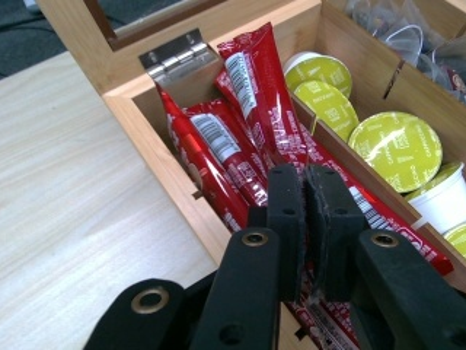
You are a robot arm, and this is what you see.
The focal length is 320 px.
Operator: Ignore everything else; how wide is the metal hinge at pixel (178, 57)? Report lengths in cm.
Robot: 1.8 cm
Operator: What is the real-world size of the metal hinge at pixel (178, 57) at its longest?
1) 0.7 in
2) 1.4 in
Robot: 2)
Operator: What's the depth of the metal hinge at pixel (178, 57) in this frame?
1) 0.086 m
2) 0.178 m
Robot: 2)
